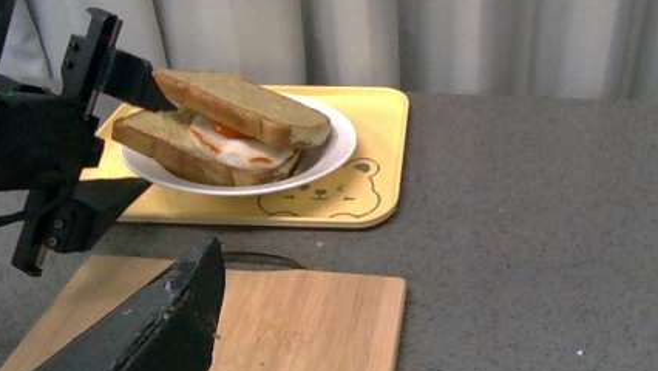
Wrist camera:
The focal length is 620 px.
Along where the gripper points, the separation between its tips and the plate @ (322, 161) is 36.7 centimeters.
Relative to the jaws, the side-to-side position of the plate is 8.8 centimeters to the left.
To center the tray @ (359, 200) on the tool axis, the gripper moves 5.6 centimeters to the left and 26.4 centimeters down.
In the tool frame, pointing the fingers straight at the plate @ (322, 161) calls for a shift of 8.8 centimeters to the left and 23.2 centimeters down.
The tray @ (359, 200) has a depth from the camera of 53.9 centimeters.
